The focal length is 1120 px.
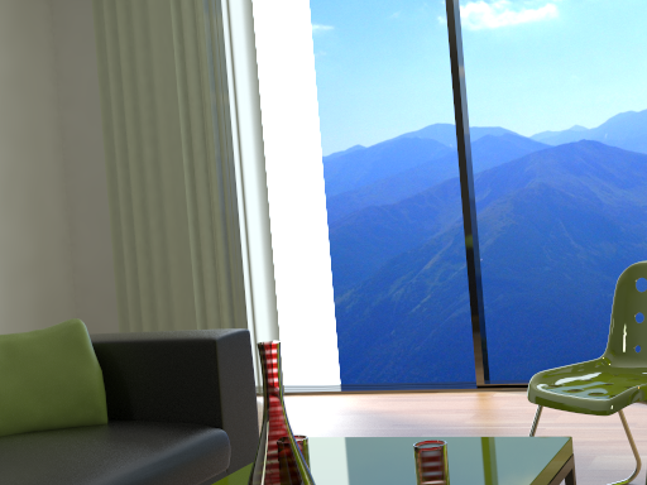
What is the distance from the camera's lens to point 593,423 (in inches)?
186

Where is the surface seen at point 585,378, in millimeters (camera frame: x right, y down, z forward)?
(818, 424, 3470)

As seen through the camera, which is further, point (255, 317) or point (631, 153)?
point (631, 153)

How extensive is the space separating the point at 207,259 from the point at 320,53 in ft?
19.7

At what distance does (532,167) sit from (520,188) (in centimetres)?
26

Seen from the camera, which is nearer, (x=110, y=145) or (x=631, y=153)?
(x=110, y=145)

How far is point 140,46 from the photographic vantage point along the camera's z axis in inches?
247

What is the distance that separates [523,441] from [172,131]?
369 centimetres

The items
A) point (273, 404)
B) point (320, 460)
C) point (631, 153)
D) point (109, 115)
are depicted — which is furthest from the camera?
point (631, 153)

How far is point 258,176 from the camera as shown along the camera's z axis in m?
6.03

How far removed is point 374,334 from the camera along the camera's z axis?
1195 cm

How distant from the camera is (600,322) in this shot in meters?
11.6

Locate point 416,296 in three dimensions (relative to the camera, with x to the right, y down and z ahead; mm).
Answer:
(995, 573, 11961)

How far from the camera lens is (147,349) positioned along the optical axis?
12.3 feet

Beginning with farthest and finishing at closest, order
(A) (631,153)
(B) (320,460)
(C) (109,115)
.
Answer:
(A) (631,153)
(C) (109,115)
(B) (320,460)

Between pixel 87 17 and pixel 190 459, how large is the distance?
3.82m

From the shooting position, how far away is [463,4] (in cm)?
1177

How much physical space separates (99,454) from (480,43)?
9230mm

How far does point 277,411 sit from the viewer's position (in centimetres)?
232

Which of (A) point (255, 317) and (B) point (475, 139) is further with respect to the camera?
(B) point (475, 139)

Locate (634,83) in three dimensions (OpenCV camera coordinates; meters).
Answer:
(3.20, -1.63, 11.30)

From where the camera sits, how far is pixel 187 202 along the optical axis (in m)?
6.21

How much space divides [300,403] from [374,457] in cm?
293
